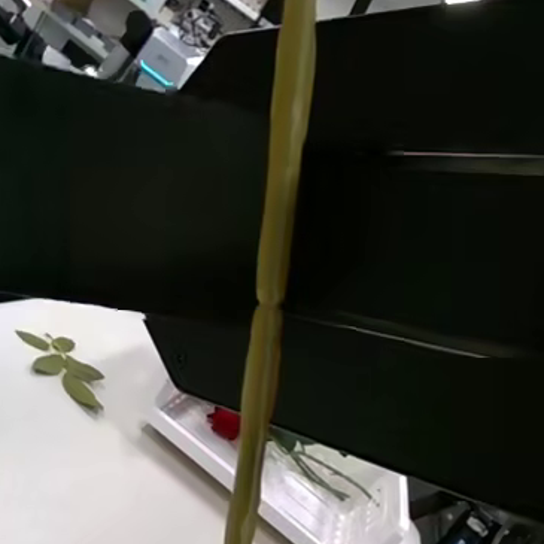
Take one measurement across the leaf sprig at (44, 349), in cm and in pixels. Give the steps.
Actual size ≈ 11.9 cm
Edge pixels: (17, 329), (92, 384)
Size in the image = √((92 − 17)² + (384 − 329)²) = 93 px
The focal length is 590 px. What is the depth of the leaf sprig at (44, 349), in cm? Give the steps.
Distance = focal length × actual size ÷ size in the image = 590 × 11.9 ÷ 93 = 75.5 cm
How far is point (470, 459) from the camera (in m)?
0.078
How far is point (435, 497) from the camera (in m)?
1.340
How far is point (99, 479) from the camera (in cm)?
61.9
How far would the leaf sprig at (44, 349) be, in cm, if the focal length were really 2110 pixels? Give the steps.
Distance = focal length × actual size ÷ size in the image = 2110 × 11.9 ÷ 93 = 270.0 cm
